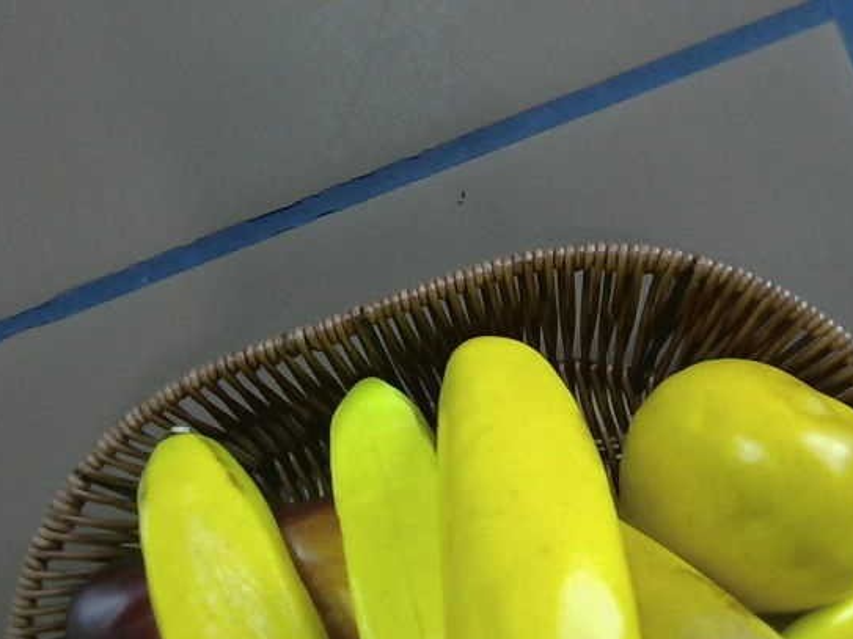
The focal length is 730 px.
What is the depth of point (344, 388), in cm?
25.6
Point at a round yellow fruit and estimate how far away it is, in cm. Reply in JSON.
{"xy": [756, 474], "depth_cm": 19.0}
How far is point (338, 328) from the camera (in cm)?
23.3
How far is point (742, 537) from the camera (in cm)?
19.1
